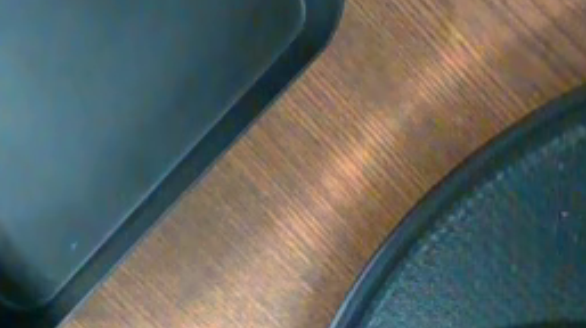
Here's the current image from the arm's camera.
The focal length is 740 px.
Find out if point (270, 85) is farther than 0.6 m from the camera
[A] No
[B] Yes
A
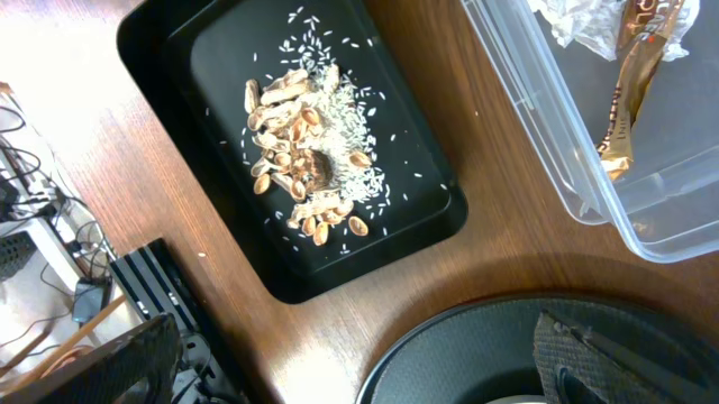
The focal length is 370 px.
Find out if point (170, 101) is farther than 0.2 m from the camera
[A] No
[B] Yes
B
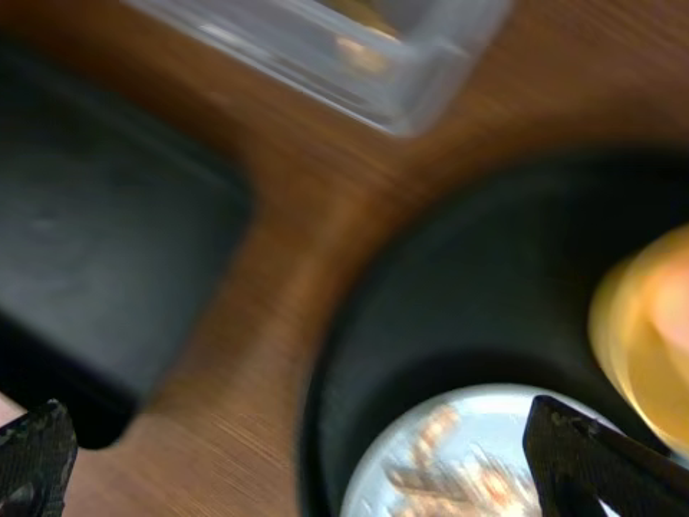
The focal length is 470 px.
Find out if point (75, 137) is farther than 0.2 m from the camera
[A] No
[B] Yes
B
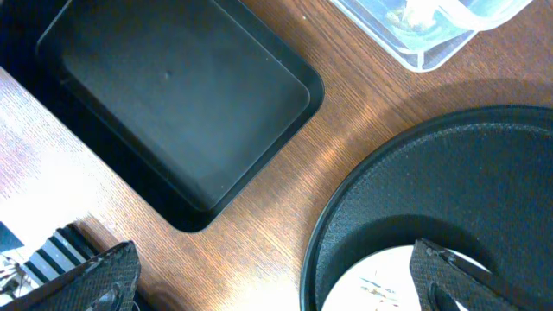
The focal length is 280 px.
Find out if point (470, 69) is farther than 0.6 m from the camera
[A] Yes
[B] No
B
